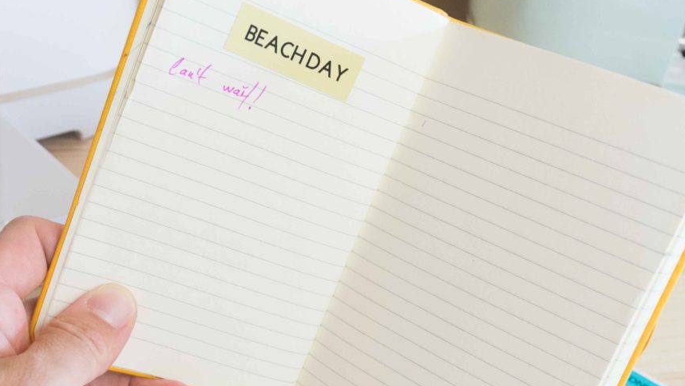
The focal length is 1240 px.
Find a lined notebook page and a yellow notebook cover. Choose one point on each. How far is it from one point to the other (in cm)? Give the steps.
Lined notebook page: pixel (504, 277), depth ≈ 37.2 cm
Yellow notebook cover: pixel (341, 67), depth ≈ 37.3 cm
Offset across the image ≈ 8.0 cm
Depth offset = 37.3 - 37.2 = 0.1 cm
Straight-line distance = sqrt(offset across the image^2 + depth offset^2) = sqrt(8.0^2 + 0.1^2) = 8.0 cm
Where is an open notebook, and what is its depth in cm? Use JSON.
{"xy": [383, 221], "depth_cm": 39.2}
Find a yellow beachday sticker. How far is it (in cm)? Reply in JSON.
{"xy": [294, 51], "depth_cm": 36.9}
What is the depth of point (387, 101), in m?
0.380
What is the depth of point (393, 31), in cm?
37.2
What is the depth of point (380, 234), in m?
0.393
